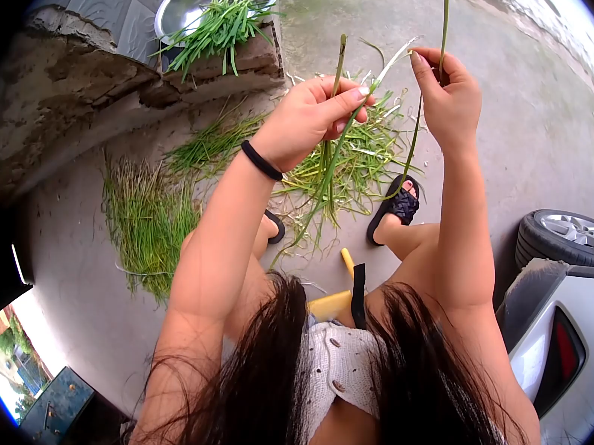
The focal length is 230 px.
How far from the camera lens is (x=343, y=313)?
20.71 inches

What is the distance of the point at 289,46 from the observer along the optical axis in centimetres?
59.9

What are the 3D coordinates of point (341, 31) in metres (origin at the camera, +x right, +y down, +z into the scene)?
(0.140, -0.649, 0.570)

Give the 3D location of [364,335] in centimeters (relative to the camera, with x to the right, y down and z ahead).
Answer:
(10.9, 18.5, 33.3)

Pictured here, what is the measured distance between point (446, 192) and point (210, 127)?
0.711 meters

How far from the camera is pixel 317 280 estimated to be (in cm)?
80.1

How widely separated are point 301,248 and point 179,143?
58.2 cm

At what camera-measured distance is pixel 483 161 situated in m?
0.643

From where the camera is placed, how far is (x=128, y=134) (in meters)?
0.714

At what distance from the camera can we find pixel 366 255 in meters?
0.772

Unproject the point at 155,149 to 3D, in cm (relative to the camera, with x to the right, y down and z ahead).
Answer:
(-55.0, -27.8, 73.3)

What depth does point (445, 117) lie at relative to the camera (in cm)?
16.5

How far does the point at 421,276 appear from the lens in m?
0.292

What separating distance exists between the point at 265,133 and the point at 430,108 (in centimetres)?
16.0

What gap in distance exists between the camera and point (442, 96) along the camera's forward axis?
16.1cm
